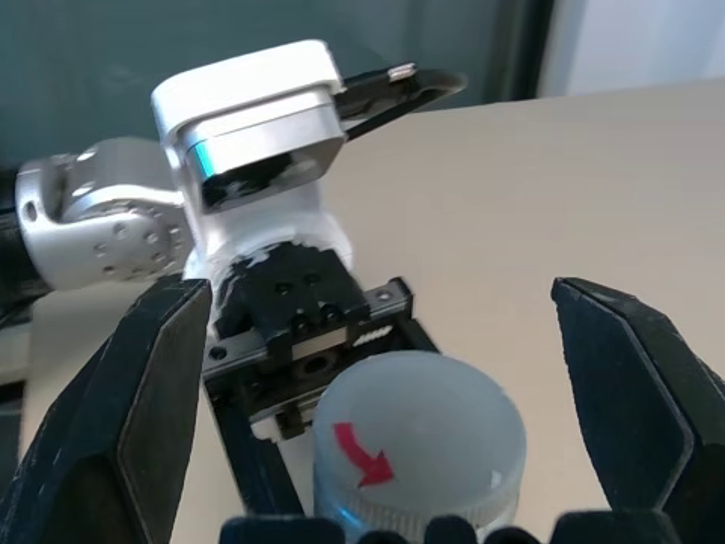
[request] Tell me: pixel x=14, y=21 or pixel x=350, y=455, which is nearer the camera?
[reply] Pixel x=350, y=455.
[request] Depth check: which is nearer the camera, pixel x=272, y=332 or pixel x=339, y=26?
[reply] Pixel x=272, y=332.
[request] How distant is pixel x=350, y=455 from pixel x=272, y=332?
[reply] 59 mm.
[request] What's the straight distance from pixel x=165, y=303 over to pixel x=104, y=36?
[reply] 1359 mm.
[request] Guess how far pixel x=165, y=303 is from the lens.
[reply] 106 mm.
[request] Camera-to-pixel x=410, y=35 range?
[reply] 1475 mm.
[request] What distance is pixel x=104, y=36 from the camera at?
[reply] 1249 mm.
